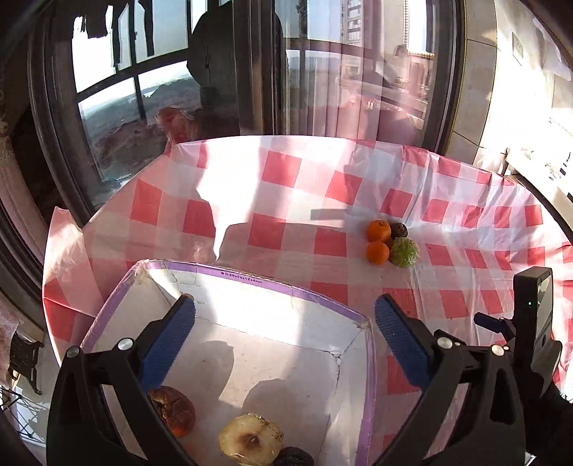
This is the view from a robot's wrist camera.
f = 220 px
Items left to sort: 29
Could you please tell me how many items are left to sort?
There are 29 items left to sort.

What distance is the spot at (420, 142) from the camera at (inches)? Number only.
22.0

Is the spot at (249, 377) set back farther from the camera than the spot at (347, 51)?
No

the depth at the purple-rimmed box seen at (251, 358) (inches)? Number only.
9.5

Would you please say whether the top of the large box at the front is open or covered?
It is open.

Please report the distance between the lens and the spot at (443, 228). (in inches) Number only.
15.6

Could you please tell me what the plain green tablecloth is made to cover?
The tablecloth is actually checked in red and white rather than plain green, and it covers the table.

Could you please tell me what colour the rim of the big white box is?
Purple.

